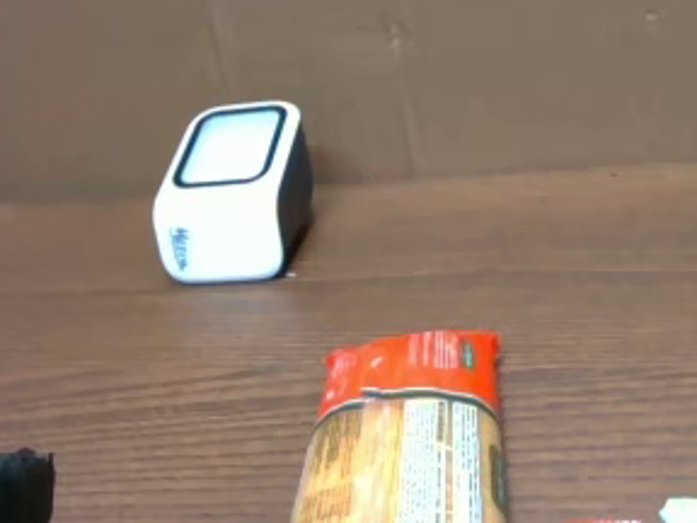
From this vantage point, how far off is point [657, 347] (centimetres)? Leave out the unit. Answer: 39.6
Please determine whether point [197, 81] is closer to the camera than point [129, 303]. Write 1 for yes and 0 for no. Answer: 0
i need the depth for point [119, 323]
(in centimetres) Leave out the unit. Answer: 53.0
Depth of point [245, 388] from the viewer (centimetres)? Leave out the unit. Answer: 43.9
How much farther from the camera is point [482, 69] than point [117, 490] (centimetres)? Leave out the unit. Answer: 19.6
